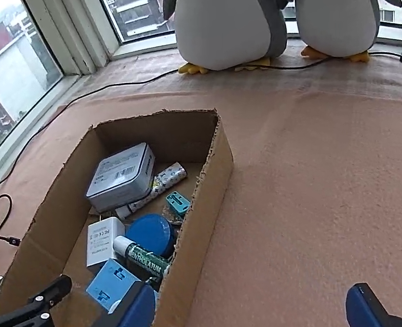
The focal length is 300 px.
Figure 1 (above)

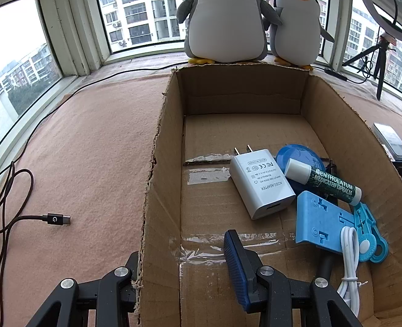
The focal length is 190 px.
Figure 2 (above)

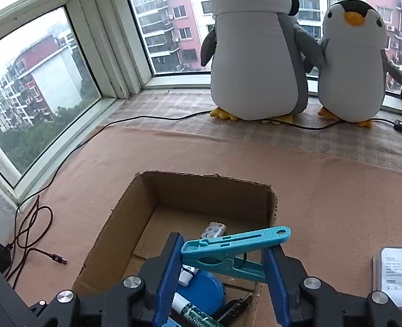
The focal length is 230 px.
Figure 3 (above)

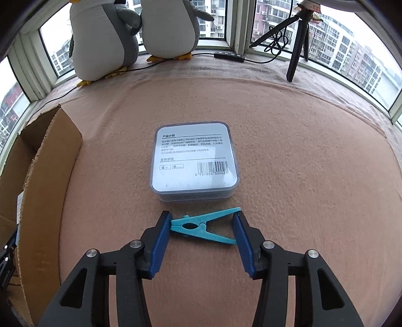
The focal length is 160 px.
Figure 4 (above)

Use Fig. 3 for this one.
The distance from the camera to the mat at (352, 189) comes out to 10.1 inches.
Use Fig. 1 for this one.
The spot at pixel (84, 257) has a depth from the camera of 11.2 inches.
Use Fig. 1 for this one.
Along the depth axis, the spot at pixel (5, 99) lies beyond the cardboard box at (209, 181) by 12.5 inches.
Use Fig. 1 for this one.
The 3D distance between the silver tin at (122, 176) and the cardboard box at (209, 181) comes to 3.9 inches.
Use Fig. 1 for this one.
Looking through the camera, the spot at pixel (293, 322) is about 7.1 inches away.
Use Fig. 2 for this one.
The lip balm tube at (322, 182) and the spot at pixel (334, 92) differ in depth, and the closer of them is the lip balm tube at (322, 182).
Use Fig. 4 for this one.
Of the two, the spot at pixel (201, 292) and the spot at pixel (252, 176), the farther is the spot at pixel (252, 176).
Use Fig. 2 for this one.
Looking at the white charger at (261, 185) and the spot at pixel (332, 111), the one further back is the spot at pixel (332, 111).
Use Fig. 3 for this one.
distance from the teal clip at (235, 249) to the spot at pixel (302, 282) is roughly 1.4 inches
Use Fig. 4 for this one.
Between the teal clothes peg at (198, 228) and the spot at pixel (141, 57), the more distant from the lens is the spot at pixel (141, 57).
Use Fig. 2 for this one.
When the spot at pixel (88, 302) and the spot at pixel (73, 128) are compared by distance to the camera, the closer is the spot at pixel (88, 302).
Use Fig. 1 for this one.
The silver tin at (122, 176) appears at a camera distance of 11.2 inches.
